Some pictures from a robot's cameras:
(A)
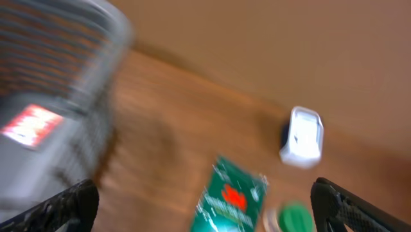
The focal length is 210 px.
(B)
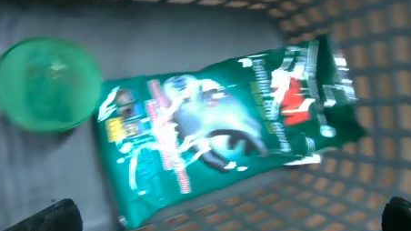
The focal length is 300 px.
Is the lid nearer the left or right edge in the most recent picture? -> left
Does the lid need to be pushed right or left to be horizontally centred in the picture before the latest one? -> left
